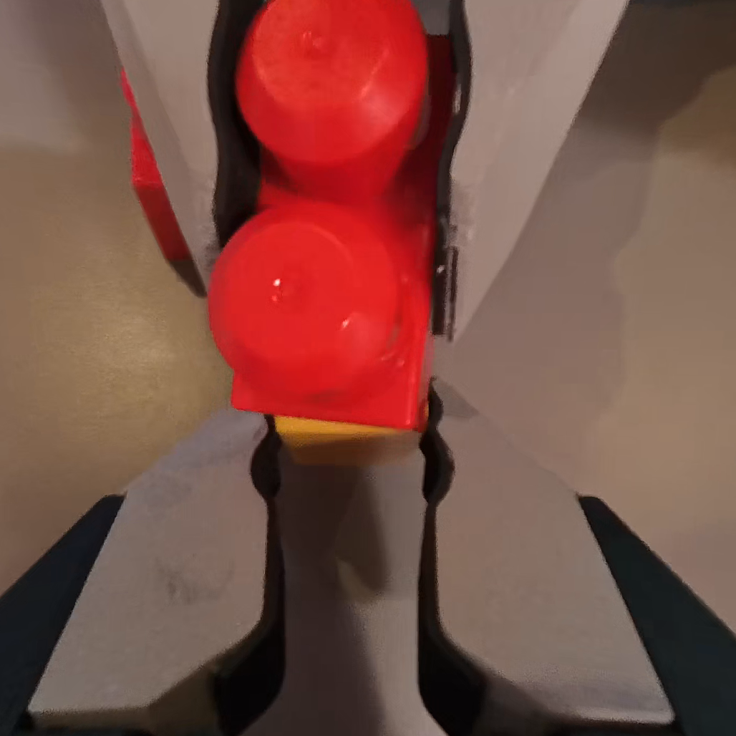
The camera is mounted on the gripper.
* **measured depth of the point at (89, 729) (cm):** 5.7
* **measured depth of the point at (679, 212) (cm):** 21.2
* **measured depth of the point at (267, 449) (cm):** 10.5
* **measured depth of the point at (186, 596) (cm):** 7.3
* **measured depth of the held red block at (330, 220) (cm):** 7.6
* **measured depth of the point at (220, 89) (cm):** 8.5
